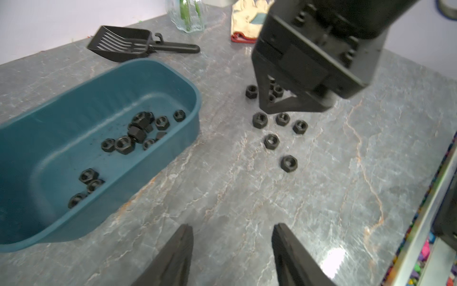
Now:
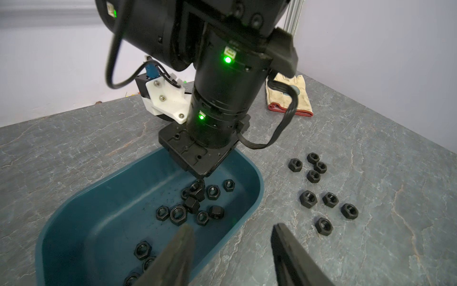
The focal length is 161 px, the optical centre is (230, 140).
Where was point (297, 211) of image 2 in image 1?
[248, 132]
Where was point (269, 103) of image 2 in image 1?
[232, 33]
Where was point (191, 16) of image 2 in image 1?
moved
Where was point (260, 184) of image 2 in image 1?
[196, 99]
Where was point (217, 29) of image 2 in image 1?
moved
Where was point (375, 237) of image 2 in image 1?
[322, 146]
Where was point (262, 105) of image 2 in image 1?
[226, 38]
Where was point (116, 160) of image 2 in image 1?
hidden
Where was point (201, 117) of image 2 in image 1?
moved
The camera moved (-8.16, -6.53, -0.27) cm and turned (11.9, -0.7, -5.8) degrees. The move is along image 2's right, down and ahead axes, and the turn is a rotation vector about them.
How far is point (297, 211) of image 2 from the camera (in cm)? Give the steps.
In image 1: (248, 132)
Lens distortion: small, but non-square pixels can throw off triangulation
Depth by eye ≈ 27.2 cm
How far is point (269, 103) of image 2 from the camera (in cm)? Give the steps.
In image 1: (232, 33)
Lens distortion: small, but non-square pixels can throw off triangulation
Depth by eye ≈ 46.8 cm
